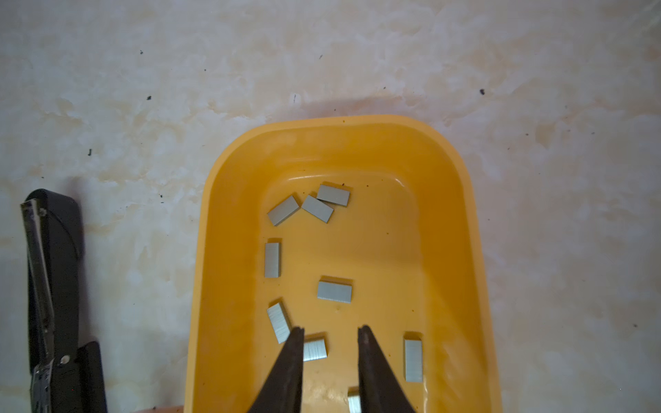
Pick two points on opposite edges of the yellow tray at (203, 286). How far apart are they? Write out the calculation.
True size: about 16.8 cm
Edges: (196, 264), (483, 264)
Apparent size = 483 - 196 = 287 px
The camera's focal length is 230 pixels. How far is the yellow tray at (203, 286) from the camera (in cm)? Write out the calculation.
Distance = focal length * true size / apparent size = 230 * 16.8 / 287 = 13.5 cm
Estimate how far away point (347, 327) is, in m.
0.185
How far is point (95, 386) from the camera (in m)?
0.199
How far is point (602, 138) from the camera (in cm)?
19.0
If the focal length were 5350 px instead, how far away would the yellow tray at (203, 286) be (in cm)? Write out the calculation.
Distance = focal length * true size / apparent size = 5350 * 16.8 / 287 = 313.2 cm
